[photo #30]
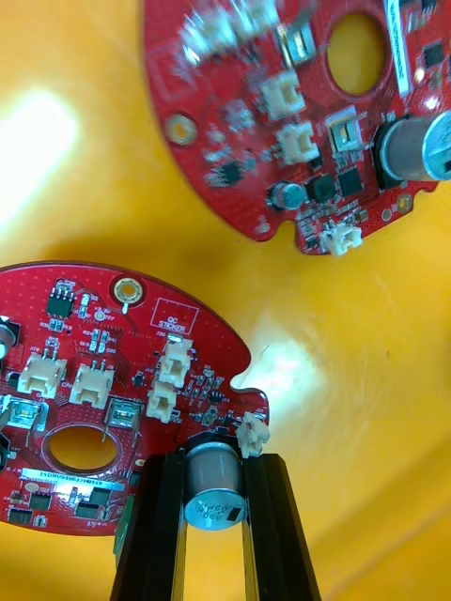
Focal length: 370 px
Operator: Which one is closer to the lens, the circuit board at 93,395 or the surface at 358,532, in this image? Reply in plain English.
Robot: Looking at the circuit board at 93,395 and the surface at 358,532, the camera sits closer to the circuit board at 93,395.
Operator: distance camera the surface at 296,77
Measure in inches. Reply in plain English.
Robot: In this image, the depth of the surface at 296,77 is roughly 3.2 inches.
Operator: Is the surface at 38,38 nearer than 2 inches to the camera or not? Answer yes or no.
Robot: No.
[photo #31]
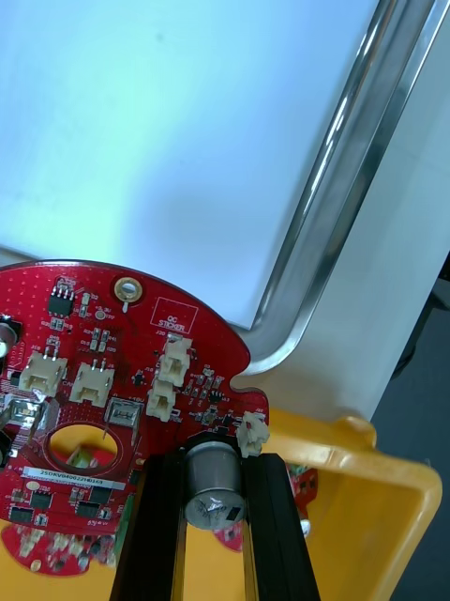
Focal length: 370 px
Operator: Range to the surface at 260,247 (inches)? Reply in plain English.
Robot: In this image, the depth of the surface at 260,247 is roughly 9.5 inches.
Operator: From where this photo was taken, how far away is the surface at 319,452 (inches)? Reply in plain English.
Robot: From where the picture was taken, the surface at 319,452 is about 8.7 inches away.
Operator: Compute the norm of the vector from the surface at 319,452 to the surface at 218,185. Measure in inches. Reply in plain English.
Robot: distance from the surface at 319,452 to the surface at 218,185 is roughly 6.8 inches
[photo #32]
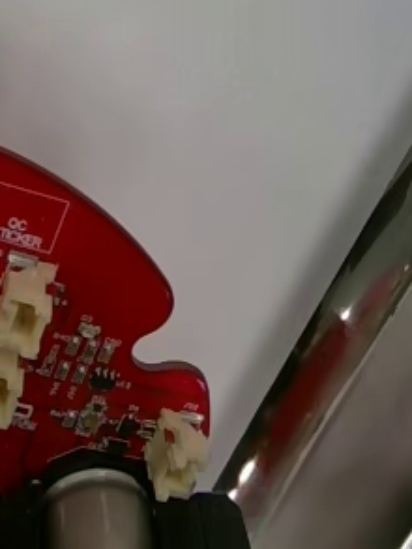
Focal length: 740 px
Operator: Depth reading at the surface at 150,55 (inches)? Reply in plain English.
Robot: The distance from the camera to the surface at 150,55 comes out to 4.5 inches.
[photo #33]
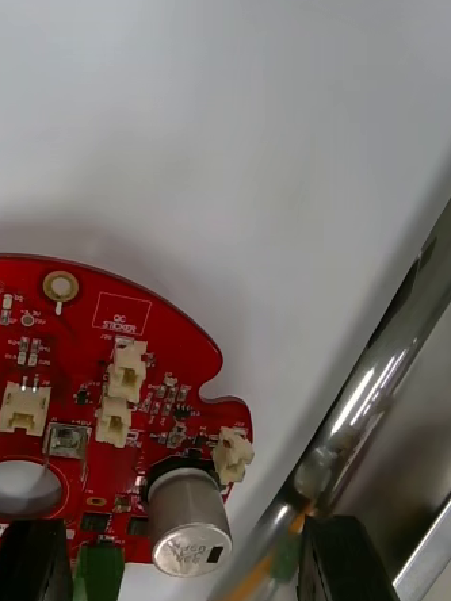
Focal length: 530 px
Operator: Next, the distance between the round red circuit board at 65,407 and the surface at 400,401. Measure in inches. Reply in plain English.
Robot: Measured in 3D, the distance from the round red circuit board at 65,407 to the surface at 400,401 is 2.9 inches.
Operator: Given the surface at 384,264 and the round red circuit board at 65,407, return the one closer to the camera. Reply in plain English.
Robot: Between the surface at 384,264 and the round red circuit board at 65,407, the one that comes first in depth is the round red circuit board at 65,407.
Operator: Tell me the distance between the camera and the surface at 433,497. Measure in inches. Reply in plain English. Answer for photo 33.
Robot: From the lens, the surface at 433,497 is about 4.4 inches away.
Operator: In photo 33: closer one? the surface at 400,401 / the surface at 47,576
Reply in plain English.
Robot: Of the surface at 400,401 and the surface at 47,576, the shallower in depth is the surface at 47,576.
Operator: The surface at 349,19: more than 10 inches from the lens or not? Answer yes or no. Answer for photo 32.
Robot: No.
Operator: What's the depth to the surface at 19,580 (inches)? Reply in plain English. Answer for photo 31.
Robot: The distance from the camera to the surface at 19,580 comes out to 10.2 inches.
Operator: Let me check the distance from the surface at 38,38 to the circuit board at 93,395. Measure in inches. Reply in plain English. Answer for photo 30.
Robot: The 3D distance between the surface at 38,38 and the circuit board at 93,395 comes to 3.3 inches.
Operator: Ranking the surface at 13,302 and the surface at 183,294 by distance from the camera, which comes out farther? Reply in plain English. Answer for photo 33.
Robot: Given the surface at 13,302 and the surface at 183,294, the farther one from the lens is the surface at 183,294.
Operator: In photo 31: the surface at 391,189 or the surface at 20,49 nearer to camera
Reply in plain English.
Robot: Out of the surface at 391,189 and the surface at 20,49, closest to the camera is the surface at 20,49.
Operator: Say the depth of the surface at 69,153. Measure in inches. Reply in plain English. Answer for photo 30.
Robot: Relative to the camera, the surface at 69,153 sits at a depth of 3.6 inches.
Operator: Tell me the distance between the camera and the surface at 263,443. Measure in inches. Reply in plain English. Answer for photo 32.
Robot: The range from the camera to the surface at 263,443 is 5.8 inches.
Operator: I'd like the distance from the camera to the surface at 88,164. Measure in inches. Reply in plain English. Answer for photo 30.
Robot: The surface at 88,164 lies at roughly 3.7 inches from the camera.
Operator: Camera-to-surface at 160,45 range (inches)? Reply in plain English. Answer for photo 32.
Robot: Measured from the camera, the surface at 160,45 is 4.5 inches away.
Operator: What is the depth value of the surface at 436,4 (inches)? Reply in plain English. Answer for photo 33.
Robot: From the lens, the surface at 436,4 is about 4.2 inches away.
